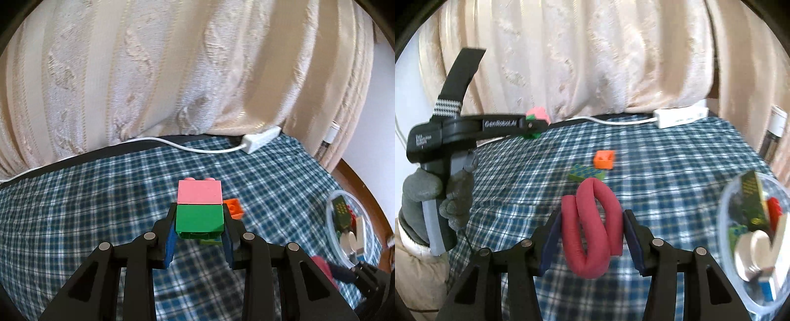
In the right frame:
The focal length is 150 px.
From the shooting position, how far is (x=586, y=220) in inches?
4.10

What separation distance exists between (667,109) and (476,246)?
52.5 centimetres

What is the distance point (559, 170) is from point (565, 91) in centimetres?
27.1

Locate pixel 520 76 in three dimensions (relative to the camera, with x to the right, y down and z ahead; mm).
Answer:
(-238, -314, 380)

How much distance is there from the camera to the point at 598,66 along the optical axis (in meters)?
0.300

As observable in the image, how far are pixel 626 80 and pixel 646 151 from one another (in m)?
0.199

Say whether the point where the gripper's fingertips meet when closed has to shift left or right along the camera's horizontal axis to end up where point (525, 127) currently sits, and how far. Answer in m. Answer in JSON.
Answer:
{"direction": "left", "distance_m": 0.069}

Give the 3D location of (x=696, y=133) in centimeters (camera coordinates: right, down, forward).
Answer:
(25.9, -10.1, 30.7)

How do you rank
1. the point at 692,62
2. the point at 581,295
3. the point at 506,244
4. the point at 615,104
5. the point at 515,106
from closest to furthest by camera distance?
the point at 581,295
the point at 506,244
the point at 692,62
the point at 615,104
the point at 515,106

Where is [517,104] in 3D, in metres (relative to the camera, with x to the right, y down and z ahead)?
(-0.272, -0.246, 0.454)

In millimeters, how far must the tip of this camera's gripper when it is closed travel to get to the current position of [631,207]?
94

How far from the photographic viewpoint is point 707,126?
0.325 m

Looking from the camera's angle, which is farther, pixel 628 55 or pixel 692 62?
pixel 628 55

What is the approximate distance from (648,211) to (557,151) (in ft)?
0.851

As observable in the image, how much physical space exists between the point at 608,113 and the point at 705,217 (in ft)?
1.297

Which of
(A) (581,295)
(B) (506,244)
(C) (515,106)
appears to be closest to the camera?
(A) (581,295)

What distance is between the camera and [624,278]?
0.137m

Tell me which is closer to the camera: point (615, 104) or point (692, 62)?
point (692, 62)

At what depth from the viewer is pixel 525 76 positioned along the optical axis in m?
0.383

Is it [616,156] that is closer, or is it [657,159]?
[657,159]

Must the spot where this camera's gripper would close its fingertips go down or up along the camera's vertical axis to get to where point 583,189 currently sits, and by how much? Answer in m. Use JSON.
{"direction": "up", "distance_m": 0.023}

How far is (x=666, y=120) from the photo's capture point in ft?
1.115

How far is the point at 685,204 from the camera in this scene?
187 millimetres

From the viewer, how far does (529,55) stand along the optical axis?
333mm

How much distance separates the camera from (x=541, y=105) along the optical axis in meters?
0.458

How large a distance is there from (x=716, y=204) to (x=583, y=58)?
1.395ft

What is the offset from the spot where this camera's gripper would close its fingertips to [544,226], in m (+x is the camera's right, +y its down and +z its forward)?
(-0.034, -0.001, -0.036)
